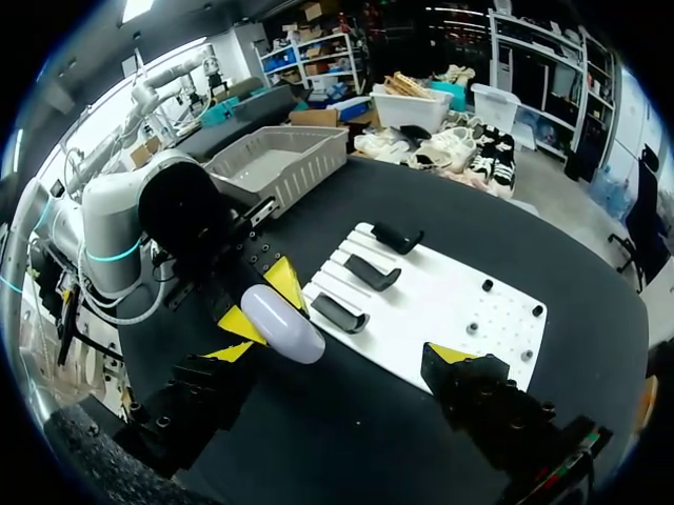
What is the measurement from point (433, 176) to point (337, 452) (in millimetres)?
464

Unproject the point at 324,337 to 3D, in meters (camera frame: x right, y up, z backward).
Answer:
(-0.019, -0.084, -0.246)

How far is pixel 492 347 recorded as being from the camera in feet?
0.618

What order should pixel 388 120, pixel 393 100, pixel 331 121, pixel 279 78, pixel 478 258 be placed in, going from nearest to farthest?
pixel 478 258
pixel 393 100
pixel 388 120
pixel 331 121
pixel 279 78

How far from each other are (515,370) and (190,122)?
4.080m

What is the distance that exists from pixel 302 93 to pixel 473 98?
3026 millimetres

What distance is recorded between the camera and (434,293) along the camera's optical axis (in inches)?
9.54

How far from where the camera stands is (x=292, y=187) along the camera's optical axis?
378mm

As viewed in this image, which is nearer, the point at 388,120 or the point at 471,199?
the point at 471,199

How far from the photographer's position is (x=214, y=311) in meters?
0.140

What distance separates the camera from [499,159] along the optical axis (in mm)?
639

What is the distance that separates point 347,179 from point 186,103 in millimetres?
3927

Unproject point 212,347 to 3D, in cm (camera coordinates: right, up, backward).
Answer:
(-18.3, -11.8, -26.0)

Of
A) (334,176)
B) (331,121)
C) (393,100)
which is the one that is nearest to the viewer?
(334,176)

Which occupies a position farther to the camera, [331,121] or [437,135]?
[331,121]

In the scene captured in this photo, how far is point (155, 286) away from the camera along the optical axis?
0.363 m

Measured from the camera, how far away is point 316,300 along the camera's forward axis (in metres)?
0.238

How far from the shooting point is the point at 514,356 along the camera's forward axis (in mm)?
174

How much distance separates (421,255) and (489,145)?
88.5cm

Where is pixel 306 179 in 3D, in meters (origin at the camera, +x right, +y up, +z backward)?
(-0.066, 0.161, -0.396)

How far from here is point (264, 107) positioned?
102.4 centimetres

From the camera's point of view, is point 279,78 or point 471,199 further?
point 279,78

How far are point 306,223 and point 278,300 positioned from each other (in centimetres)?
25.9
